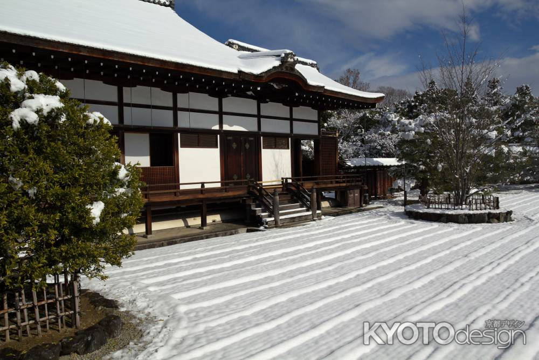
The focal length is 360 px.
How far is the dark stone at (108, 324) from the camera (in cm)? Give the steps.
Endpoints: (105, 316), (118, 334)
Physical span ≈ 26.4 cm
Span in the image = √((118 − 105)² + (334 − 316)²) = 22 px
Depth = focal length × physical span ÷ span in the image = 360 × 26.4 ÷ 22 = 432.0 cm
